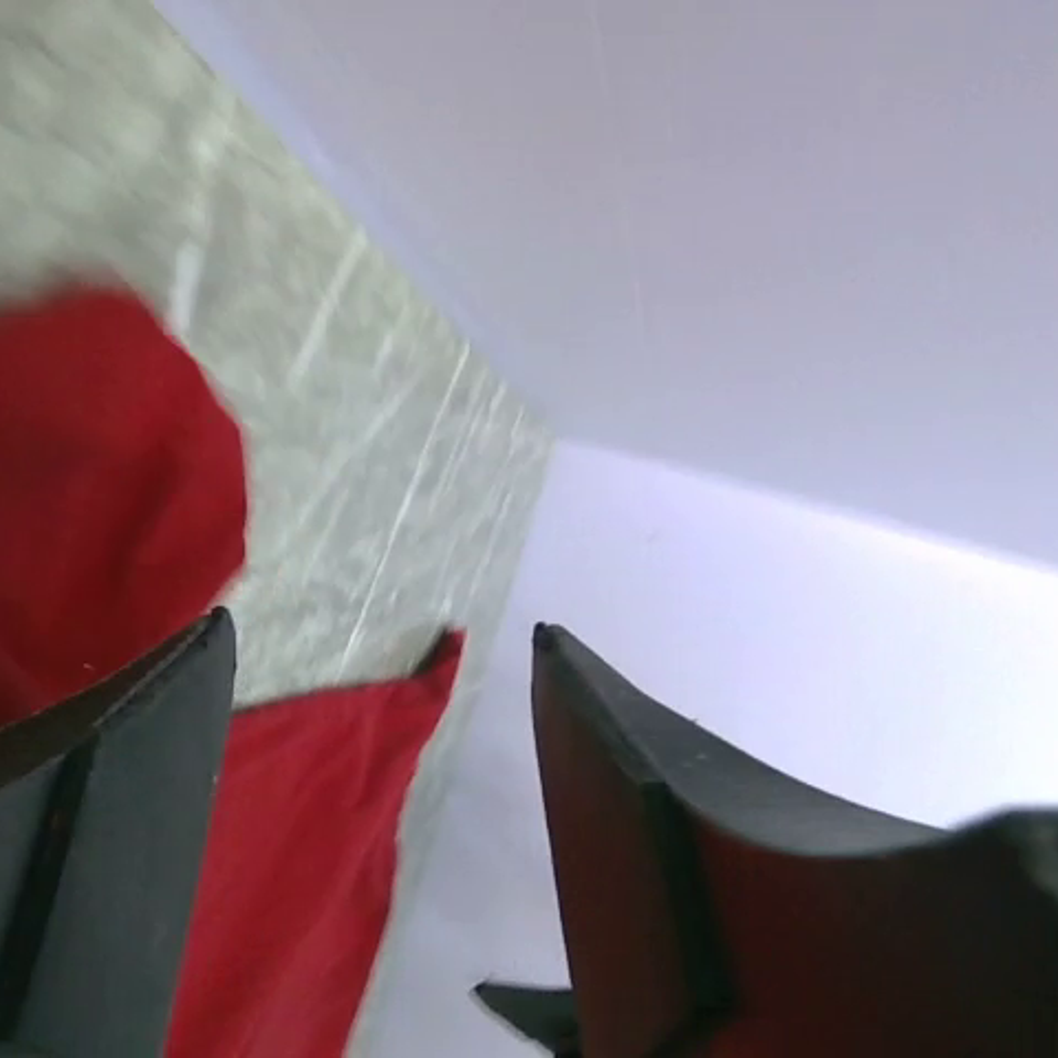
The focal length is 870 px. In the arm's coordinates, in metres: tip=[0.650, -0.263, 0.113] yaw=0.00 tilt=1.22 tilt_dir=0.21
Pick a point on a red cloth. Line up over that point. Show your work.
Red cloth: pixel (318, 765)
Going straight down, the gripper lands at: (27, 535)
Gap right in the picture ~ 0.106 m
Gap up in the picture ~ -0.216 m
Picture right, in the arm's axes = (cos(yaw), sin(yaw)) = (cos(0.00), sin(0.00)) = (1.000, 0.000)
Picture up, in the arm's axes = (-sin(yaw), cos(yaw)) = (0.000, 1.000)
Move = gap right * picture right + gap up * picture up = 0.106 * (1.000, 0.000) + (-0.216) * (0.000, 1.000) = (0.106, -0.216) m
New position = tip + move = (0.650, -0.263) + (0.106, -0.216) = (0.756, -0.479) m
Distance to move = sqrt(0.106**2 + (-0.216)**2) = 0.241 m
Lined up already (within 0.02 m)? 0.241 >= 0.02, so no
